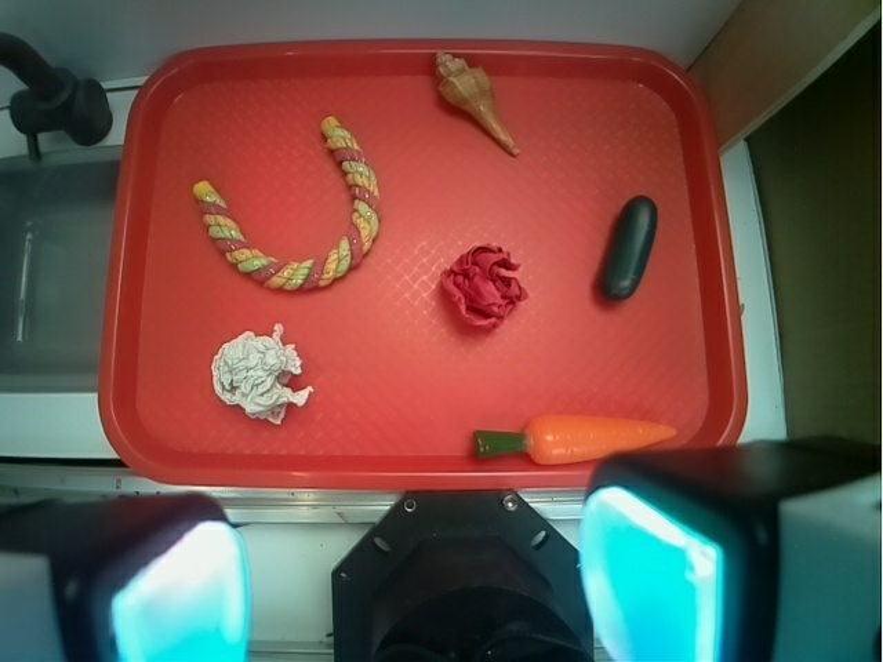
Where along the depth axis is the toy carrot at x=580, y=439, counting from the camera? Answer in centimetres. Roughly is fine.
Roughly 26 cm.

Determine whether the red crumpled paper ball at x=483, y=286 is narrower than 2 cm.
No.

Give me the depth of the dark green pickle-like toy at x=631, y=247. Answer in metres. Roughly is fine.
Roughly 0.28 m.

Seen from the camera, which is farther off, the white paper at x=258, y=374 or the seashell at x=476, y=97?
The seashell.

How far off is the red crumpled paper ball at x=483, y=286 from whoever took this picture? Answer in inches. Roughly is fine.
Roughly 10 in.

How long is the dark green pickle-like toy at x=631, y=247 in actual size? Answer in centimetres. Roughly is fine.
Roughly 7 cm.

